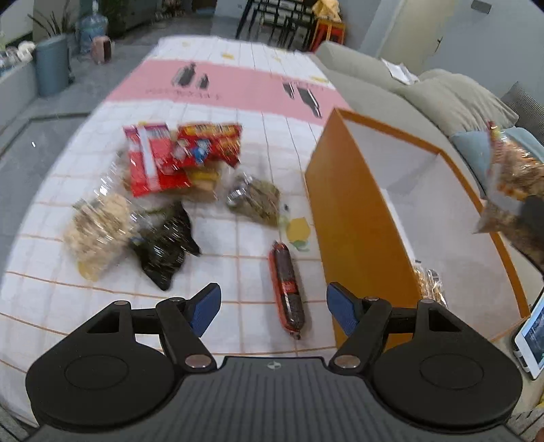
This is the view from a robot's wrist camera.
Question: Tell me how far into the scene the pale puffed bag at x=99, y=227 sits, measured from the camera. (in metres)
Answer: approx. 0.204 metres

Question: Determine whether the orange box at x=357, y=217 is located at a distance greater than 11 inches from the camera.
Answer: no

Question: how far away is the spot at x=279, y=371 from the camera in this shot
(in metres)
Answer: approx. 0.057 metres

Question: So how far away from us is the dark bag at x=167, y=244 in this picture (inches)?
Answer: approx. 8.6 inches

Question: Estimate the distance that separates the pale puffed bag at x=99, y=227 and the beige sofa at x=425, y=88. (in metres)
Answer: approx. 1.230 metres

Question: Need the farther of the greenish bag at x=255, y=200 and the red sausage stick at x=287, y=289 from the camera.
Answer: the greenish bag

